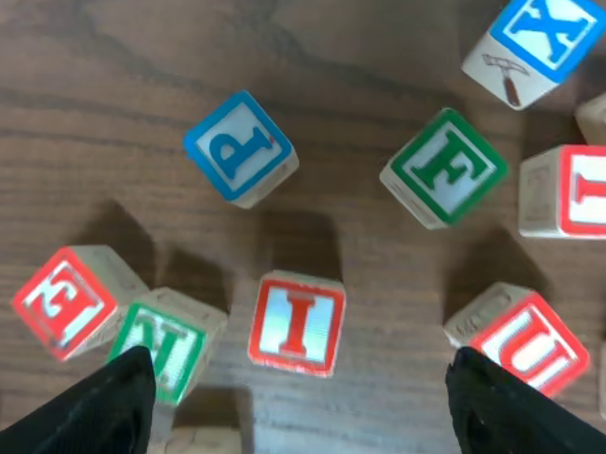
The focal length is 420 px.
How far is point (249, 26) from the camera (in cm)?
18.1
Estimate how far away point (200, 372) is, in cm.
16.3
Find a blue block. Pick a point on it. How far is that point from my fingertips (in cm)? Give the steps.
Where the fingertips would meet: pixel (292, 372), depth ≈ 9.5 cm
Blue block: pixel (237, 146), depth ≈ 14.7 cm
Ahead = object depth − fingertip depth = 14.7 − 9.5 = 5.2 cm
Right of the fingertips ≈ -2.0 cm
Down from the fingertips ≈ -6.0 cm
Straight-line distance = √(ahead² + right² + down²) = √(5.2² + (-2.0)² + (-6.0)²) = 8.2 cm
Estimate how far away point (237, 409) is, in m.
0.173
